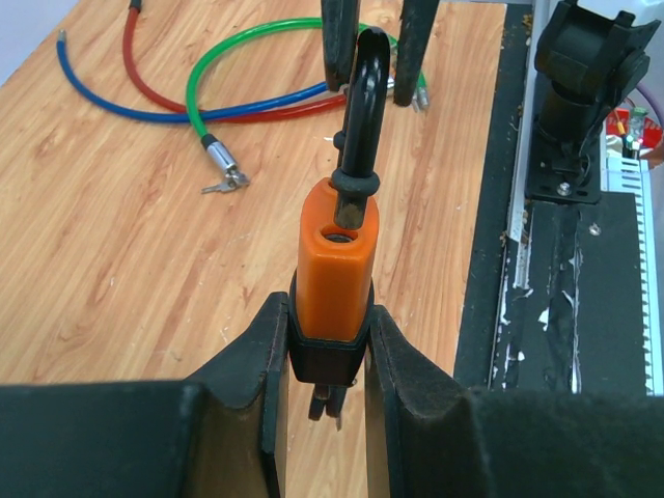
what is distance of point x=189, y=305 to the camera Its depth is about 441 millimeters.
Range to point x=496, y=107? Roughly 532 millimeters from the viewpoint.
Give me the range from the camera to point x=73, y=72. Around 662 millimeters.
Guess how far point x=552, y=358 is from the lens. Roughly 371 millimeters from the viewpoint.
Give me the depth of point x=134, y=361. 418 millimeters.
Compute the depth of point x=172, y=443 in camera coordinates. Depth: 33 millimeters.
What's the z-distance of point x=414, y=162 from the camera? The camera is 500 millimeters from point x=414, y=162.
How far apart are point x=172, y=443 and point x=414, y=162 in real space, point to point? 491 millimeters
